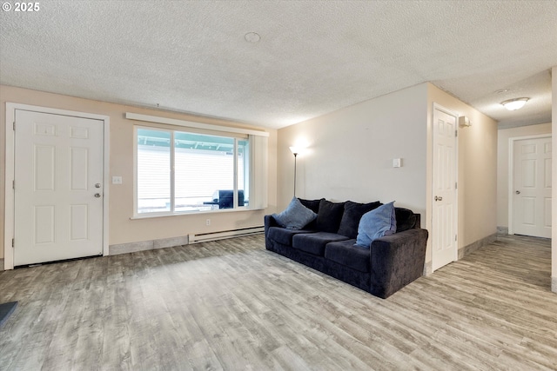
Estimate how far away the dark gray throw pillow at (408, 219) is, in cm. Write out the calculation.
Endpoints: (395, 218), (420, 218)
Physical size ~ 30.2 cm
Size in pixels = 420 - 395 = 25 px
Focal length ~ 240 px
Distance from the camera = focal length * physical size / size in pixels = 240 * 30.2 / 25 = 289.9 cm
